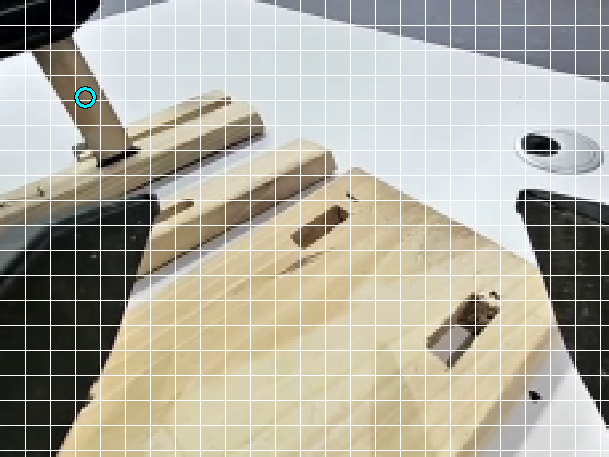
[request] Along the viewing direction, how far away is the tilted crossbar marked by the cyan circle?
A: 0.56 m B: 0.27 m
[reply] B: 0.27 m
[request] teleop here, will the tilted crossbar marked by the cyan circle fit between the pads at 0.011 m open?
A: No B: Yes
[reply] A: No
